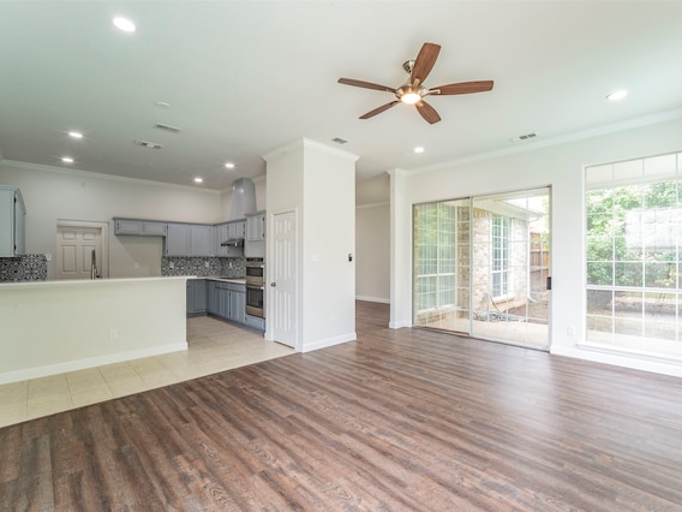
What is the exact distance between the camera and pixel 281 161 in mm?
5202

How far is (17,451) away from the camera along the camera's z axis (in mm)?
2347

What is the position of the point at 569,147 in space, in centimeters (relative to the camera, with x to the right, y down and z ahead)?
(320, -152, 453)

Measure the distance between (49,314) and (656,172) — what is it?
7573 mm

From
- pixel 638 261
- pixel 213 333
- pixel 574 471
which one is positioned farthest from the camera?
pixel 213 333

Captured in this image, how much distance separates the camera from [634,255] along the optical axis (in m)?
4.14

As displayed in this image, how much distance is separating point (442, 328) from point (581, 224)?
284 centimetres

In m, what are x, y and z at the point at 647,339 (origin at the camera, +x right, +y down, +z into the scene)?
(3.85, 1.05, 4.04)

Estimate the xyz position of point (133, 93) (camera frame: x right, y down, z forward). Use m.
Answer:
(-2.16, -1.70, 3.42)

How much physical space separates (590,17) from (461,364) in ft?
12.0

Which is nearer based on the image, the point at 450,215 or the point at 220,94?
the point at 220,94

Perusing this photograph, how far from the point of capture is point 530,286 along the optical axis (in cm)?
500

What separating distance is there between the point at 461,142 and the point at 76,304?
18.4ft

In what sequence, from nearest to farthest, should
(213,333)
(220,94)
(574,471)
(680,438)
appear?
(574,471)
(680,438)
(220,94)
(213,333)

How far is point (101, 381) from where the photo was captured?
3646mm

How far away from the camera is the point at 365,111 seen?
3.78 meters

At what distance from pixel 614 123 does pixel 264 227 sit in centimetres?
513

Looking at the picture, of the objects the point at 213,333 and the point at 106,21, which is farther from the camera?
the point at 213,333

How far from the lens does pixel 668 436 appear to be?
2.51 m

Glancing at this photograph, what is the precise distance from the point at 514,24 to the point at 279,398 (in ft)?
12.2

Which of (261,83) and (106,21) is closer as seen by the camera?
(106,21)

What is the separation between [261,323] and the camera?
583cm

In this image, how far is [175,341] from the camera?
15.7ft
